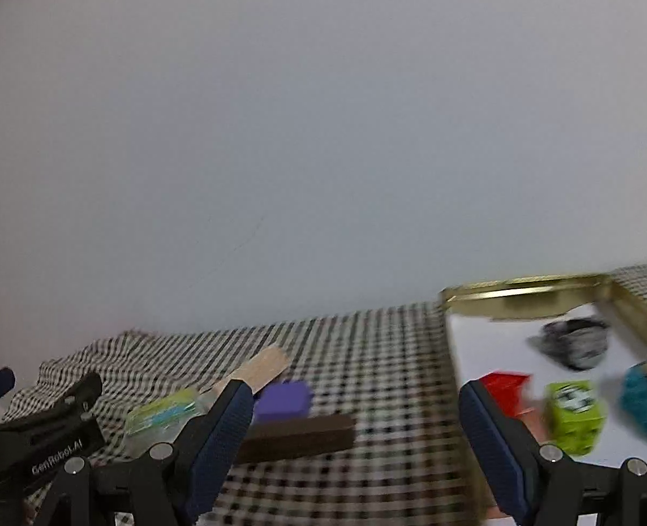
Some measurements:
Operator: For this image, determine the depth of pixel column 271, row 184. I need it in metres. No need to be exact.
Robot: About 0.37 m
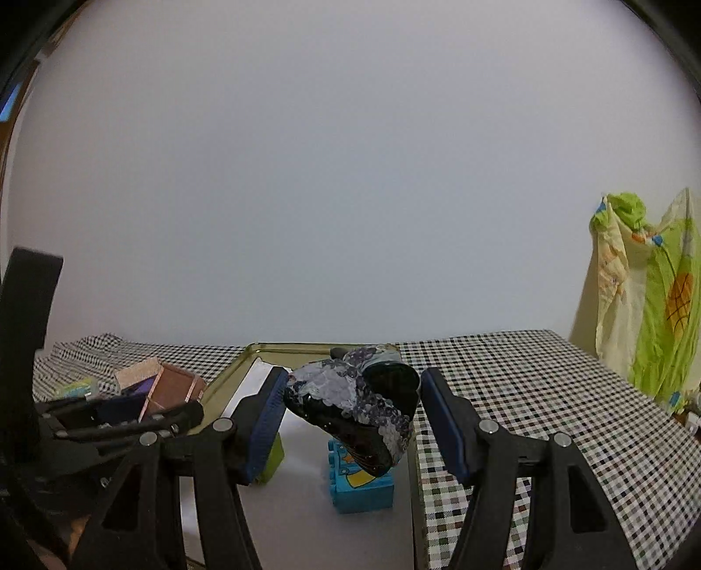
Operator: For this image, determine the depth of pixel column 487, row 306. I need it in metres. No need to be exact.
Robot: About 0.44 m
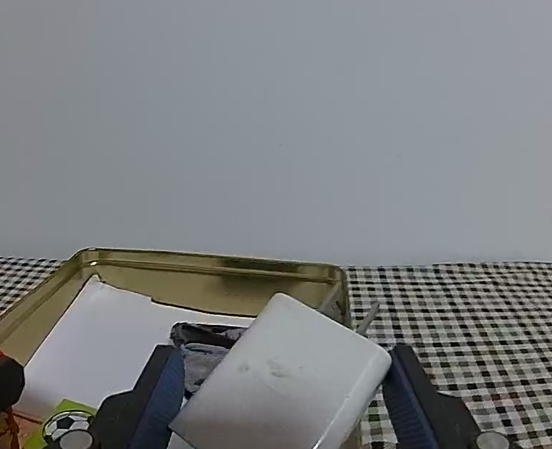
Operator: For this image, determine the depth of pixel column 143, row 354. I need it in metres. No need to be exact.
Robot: About 0.27 m
